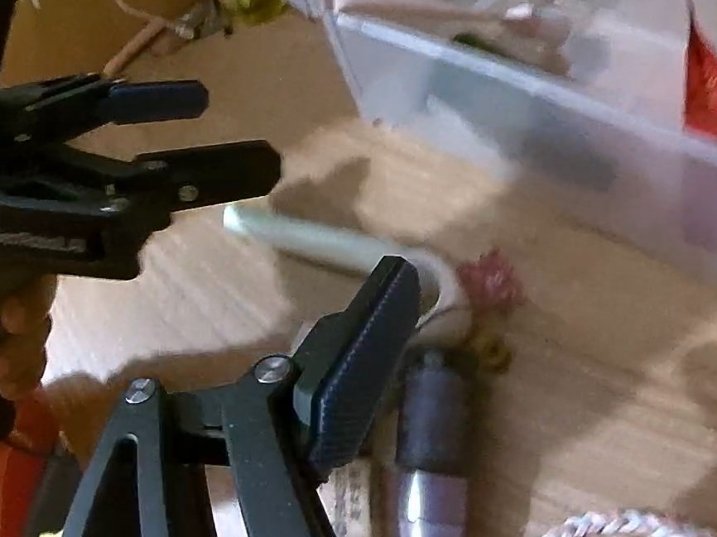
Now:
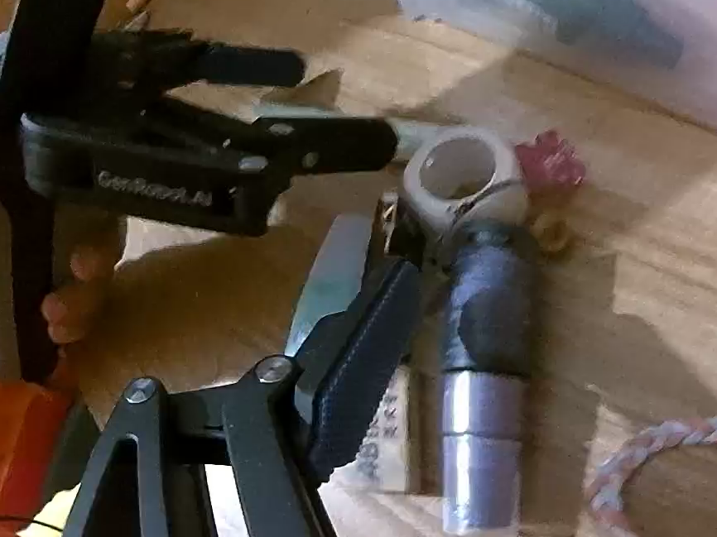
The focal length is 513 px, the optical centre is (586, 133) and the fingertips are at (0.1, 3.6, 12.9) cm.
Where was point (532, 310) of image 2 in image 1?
[472, 419]
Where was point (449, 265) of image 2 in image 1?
[401, 376]
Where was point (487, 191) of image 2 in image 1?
[432, 316]
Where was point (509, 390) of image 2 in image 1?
[453, 486]
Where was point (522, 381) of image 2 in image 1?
[464, 479]
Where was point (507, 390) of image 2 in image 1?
[452, 487]
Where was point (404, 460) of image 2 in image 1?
[367, 536]
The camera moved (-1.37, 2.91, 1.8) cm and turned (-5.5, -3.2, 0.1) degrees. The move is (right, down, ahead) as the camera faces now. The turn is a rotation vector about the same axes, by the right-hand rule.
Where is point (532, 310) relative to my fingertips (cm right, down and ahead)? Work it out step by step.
Match in image 1: (472, 419)
Lens distortion: too large to triangulate
Estimated depth: about 13.6 cm
Right of the camera: about -1.5 cm
Down from the camera: about 4.9 cm
From the fingertips = (right, down, depth) - fingertips = (-1.5, 4.9, 13.6) - (0.1, 3.6, 12.9) = (-1.6, 1.3, 0.7) cm
Between the fingers? maybe
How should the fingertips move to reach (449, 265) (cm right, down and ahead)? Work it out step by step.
Match in image 1: (401, 376)
Lens distortion: too large to triangulate
Estimated depth: about 15.1 cm
Right of the camera: about -4.2 cm
Down from the camera: about 4.1 cm
From the fingertips = (right, down, depth) - fingertips = (-4.2, 4.1, 15.1) - (0.1, 3.6, 12.9) = (-4.3, 0.5, 2.2) cm
Between the fingers? no
